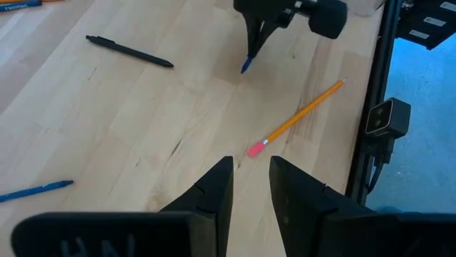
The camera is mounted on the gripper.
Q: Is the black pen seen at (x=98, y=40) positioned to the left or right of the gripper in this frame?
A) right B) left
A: B
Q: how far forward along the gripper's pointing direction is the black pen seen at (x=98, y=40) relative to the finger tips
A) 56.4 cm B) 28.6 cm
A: B
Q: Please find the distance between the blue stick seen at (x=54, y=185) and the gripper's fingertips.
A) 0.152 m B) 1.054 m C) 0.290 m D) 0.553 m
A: C
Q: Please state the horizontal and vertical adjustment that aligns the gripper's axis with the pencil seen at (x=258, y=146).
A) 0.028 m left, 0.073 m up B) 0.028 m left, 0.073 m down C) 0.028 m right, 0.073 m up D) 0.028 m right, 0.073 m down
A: D
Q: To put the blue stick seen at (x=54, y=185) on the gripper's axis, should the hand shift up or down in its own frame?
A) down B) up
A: A
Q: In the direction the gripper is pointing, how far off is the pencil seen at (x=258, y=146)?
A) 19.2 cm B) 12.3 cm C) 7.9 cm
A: A
